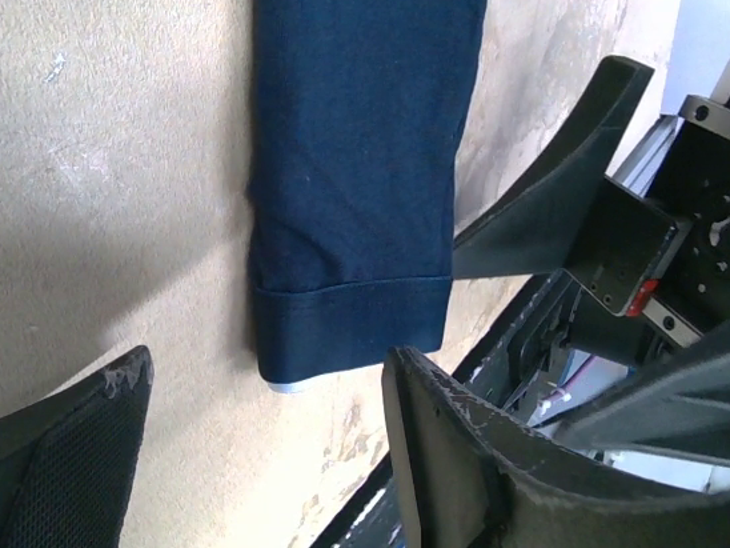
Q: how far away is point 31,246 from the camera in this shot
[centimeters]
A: ~12.5 cm
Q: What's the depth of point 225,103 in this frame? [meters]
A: ~0.159 m
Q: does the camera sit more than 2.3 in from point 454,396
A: yes
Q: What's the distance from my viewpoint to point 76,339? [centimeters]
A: ~14.1 cm
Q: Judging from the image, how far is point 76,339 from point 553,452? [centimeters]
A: ~11.6 cm
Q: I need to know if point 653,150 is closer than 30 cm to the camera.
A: no
